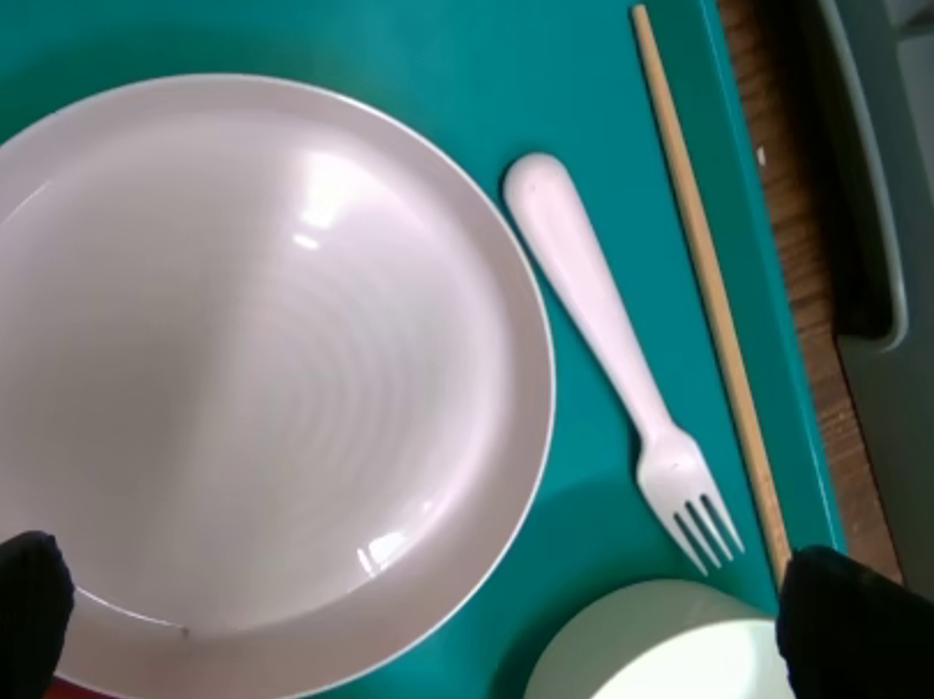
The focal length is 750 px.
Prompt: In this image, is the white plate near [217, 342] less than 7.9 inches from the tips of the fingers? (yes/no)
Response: Yes.

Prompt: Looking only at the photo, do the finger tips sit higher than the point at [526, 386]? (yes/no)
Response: No.

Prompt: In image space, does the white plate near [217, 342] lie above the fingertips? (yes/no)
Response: Yes.

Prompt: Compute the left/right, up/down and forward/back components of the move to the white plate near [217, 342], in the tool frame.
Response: Left 2.4 inches, then down 1.4 inches, then forward 4.9 inches.

